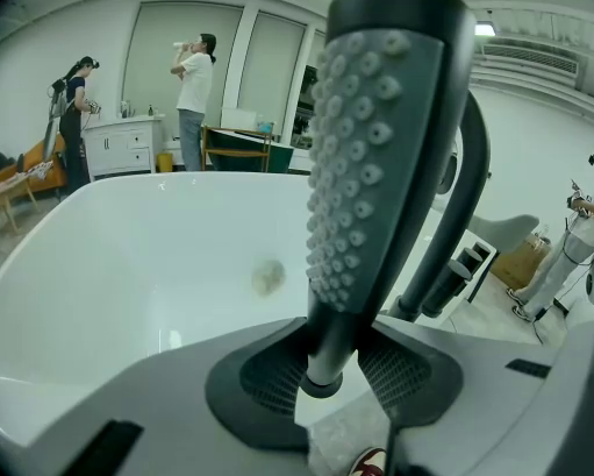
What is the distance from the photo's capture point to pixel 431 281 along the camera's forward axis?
0.137 metres

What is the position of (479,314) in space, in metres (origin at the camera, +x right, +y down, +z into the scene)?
(1.318, 0.594, 0.816)

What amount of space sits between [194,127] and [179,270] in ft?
4.642

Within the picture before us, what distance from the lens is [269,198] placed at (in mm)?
733

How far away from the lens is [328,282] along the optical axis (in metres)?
0.064

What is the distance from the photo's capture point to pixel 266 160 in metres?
1.839

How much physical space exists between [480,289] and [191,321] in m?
2.138

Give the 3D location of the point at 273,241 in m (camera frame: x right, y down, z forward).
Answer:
(-0.104, 0.016, 0.791)

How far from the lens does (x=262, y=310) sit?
670mm

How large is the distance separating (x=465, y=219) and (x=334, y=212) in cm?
13.9

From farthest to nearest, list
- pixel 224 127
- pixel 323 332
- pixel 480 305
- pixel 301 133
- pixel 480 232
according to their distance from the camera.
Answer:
pixel 301 133
pixel 224 127
pixel 480 305
pixel 480 232
pixel 323 332

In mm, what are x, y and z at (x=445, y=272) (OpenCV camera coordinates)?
(196, 49, 181)

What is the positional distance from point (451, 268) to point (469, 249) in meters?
0.117

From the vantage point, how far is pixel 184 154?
1.481 metres

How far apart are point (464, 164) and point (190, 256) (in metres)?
0.806

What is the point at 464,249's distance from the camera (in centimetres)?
22.4

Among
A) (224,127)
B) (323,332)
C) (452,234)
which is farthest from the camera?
(224,127)

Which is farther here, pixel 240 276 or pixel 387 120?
pixel 240 276

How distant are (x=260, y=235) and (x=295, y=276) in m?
0.252

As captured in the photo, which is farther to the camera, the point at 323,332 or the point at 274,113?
the point at 274,113

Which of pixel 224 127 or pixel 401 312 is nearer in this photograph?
pixel 401 312

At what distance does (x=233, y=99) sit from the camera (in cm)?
210.4

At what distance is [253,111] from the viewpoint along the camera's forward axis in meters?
2.393
